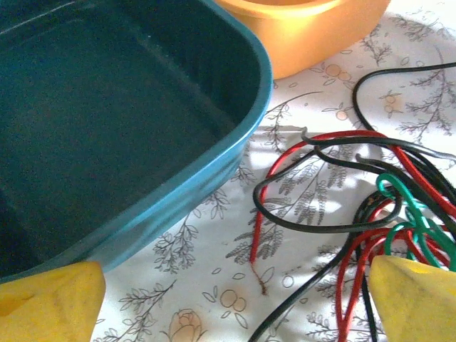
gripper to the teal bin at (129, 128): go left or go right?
Left.
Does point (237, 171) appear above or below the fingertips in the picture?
Above.
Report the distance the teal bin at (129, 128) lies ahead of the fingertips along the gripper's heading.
111 mm.
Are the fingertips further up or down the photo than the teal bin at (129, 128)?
Down.
